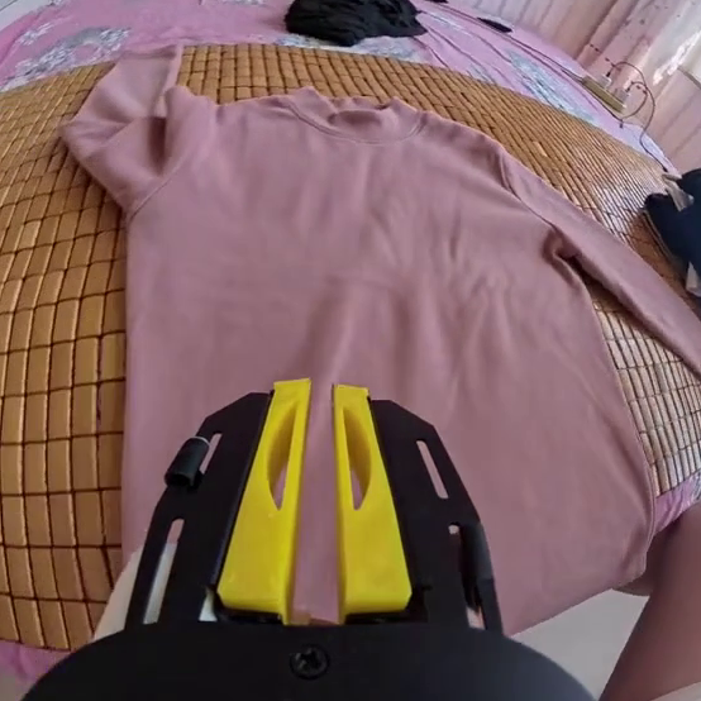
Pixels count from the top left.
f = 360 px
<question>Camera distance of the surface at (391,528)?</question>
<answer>Approx. 7.2 cm</answer>
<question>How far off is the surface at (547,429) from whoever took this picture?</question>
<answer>Approx. 29.3 cm</answer>
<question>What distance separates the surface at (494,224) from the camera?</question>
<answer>Approx. 38.3 cm</answer>
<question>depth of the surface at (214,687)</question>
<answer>Approx. 3.5 cm</answer>
